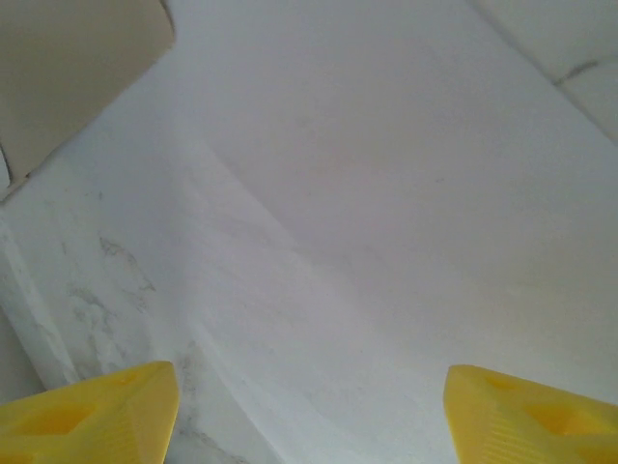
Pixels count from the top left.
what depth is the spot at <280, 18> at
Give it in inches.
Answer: Somewhere near 4.4 inches.
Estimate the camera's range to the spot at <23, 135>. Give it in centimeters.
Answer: Looks like 27.5 centimeters.
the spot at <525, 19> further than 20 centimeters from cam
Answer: no
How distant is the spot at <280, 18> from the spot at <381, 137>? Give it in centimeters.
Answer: About 4.7 centimeters, straight-line.
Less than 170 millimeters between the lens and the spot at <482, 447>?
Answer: yes
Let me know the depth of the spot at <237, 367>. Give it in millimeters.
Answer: It's about 204 millimeters away.
